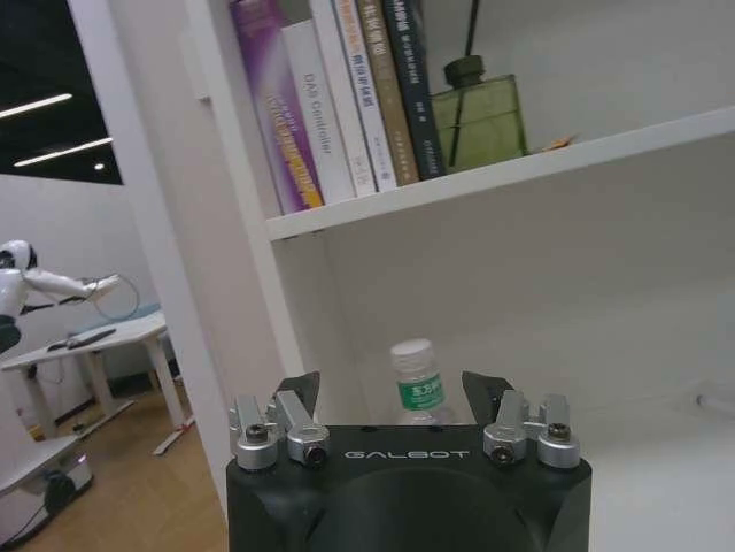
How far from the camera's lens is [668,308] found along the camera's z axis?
1.946 ft

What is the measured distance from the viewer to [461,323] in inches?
24.31

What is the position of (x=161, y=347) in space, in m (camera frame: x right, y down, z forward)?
(-1.282, 0.414, 2.779)

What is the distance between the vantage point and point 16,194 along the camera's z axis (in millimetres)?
3847

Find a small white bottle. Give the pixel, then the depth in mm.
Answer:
[419,381], 409 mm

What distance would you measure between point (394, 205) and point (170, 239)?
1.313 ft

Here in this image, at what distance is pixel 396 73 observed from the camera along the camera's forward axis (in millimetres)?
404

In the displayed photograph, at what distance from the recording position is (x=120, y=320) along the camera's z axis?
3561mm

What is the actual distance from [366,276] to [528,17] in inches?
15.07

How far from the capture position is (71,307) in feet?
12.464

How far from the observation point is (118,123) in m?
0.611

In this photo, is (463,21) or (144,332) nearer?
(463,21)

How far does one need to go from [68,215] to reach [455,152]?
485.7cm

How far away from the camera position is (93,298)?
8.218 feet

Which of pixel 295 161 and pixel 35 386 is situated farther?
pixel 35 386

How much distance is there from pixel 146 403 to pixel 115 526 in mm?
1808

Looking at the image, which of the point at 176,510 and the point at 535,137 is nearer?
the point at 535,137

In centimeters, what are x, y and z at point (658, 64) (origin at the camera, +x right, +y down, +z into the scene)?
(35.8, -26.6, 55.0)
